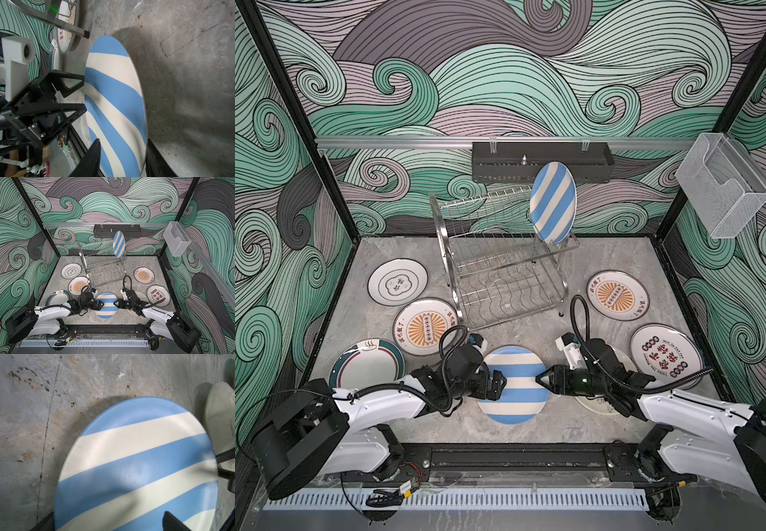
Give the horizontal offset in the image from the fingertips to the cream plate near (222, 421). (in centimetres) right by 26.7 cm
How far forward is the cream plate near (222, 421), measured from the fingertips along where the gripper points? (in centimetres) 19.7 cm
How much higher or lower than the tool line is the cream plate near (222, 421), as seen by the wrist camera? (in centimetres) up by 3.6 cm
